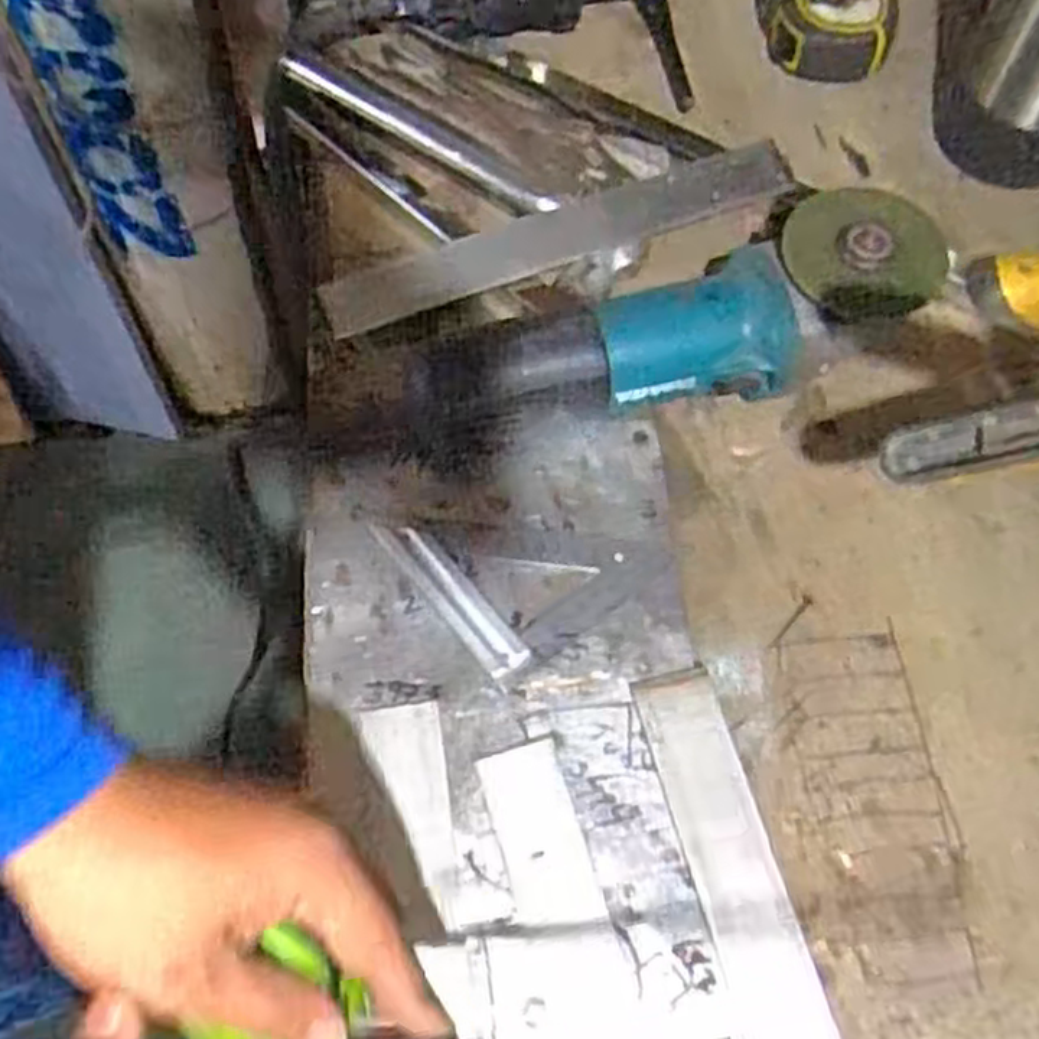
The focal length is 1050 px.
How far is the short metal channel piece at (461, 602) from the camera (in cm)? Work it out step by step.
Edges: (378, 523), (511, 676)
Real size ≈ 10.4 cm
Size in the image = √((511 - 378)² + (676 - 523)²) = 203 px
Depth = focal length × real size / size in the image = 1050 × 10.4 / 203 = 53.8 cm
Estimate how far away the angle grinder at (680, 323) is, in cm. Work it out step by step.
Edges: (424, 418), (933, 219)
Real size ≈ 29.0 cm
Size in the image = √((933 - 424)² + (418 - 219)²) = 547 px
Depth = focal length × real size / size in the image = 1050 × 29.0 / 547 = 55.7 cm
